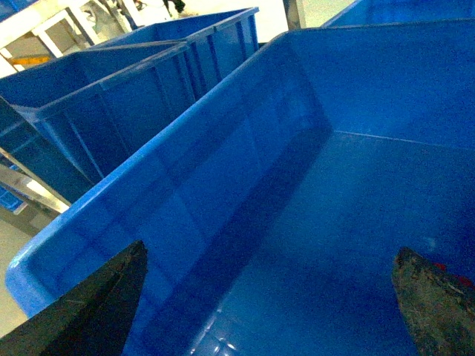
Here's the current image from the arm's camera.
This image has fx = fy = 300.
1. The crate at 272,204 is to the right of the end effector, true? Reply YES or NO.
YES.
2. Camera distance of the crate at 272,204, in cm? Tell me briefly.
Close to 41.2 centimeters.
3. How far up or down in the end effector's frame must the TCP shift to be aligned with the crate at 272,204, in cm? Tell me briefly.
You'd move 15.9 centimeters down.
